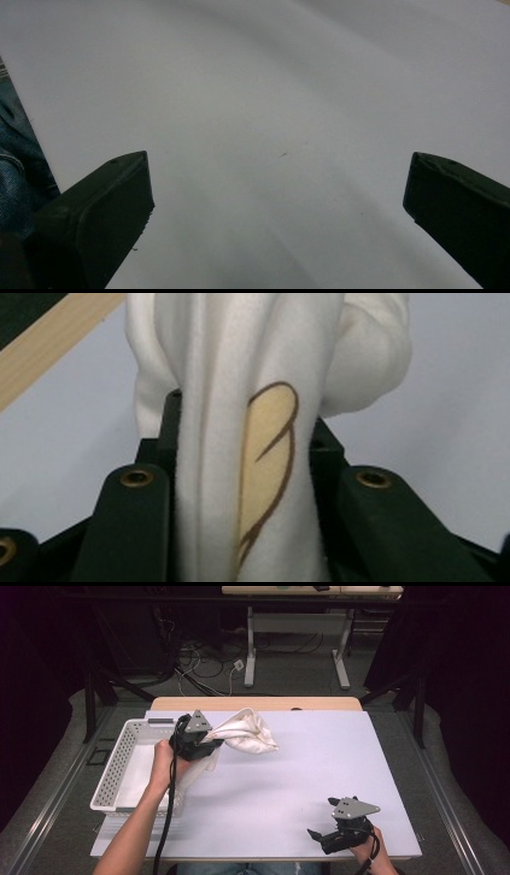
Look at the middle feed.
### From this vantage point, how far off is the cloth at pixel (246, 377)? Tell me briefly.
Looks like 7.5 centimetres.

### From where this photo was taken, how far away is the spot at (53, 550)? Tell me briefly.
The depth is 6.6 centimetres.

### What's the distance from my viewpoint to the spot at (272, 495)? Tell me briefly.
It's 7.4 centimetres away.

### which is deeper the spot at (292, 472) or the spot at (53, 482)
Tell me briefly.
That's the spot at (53, 482).

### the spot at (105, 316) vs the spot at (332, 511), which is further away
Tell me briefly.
The spot at (105, 316) is deeper.

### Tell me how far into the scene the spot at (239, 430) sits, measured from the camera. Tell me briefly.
Approximately 7.5 centimetres.

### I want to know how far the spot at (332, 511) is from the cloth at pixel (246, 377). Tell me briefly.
I get 3.3 centimetres.

